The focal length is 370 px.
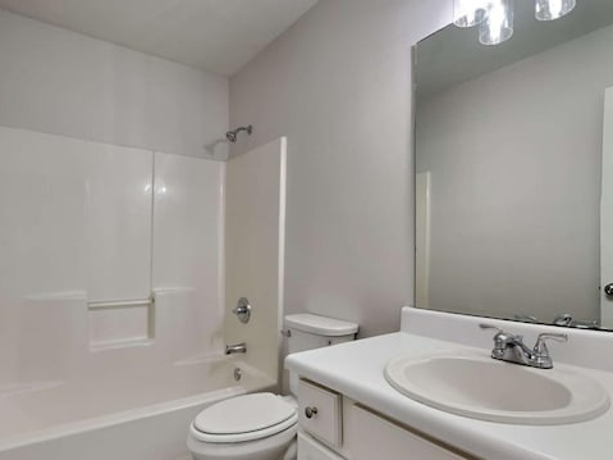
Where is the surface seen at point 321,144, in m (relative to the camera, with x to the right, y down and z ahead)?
(0.08, -0.42, 1.81)

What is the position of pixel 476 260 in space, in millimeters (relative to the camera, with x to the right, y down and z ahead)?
(580, 105, 1246)

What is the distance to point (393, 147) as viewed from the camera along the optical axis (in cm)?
146

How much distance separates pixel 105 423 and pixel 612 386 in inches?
70.9

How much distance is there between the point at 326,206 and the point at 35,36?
1906mm

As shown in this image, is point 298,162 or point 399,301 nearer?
point 399,301

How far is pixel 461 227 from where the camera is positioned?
1.29 meters

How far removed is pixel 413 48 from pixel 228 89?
171 cm

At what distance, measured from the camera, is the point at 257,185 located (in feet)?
7.57

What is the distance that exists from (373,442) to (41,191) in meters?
2.17

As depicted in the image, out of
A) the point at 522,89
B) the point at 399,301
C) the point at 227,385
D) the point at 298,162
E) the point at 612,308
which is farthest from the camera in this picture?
the point at 227,385

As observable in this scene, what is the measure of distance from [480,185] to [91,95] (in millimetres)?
2234

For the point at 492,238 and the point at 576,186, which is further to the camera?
the point at 492,238

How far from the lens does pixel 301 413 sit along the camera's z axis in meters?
1.02

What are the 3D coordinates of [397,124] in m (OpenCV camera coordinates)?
(0.36, -0.41, 1.45)

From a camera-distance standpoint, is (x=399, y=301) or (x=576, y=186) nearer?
(x=576, y=186)

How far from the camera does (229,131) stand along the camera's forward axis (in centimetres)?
271

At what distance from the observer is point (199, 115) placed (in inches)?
103

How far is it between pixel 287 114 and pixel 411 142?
91 cm

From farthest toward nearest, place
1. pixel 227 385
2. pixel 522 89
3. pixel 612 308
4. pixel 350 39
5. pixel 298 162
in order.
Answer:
pixel 227 385 > pixel 298 162 > pixel 350 39 > pixel 522 89 > pixel 612 308

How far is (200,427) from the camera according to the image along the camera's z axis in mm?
1399

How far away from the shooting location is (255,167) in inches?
92.4

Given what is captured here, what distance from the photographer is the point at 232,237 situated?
2.61 m
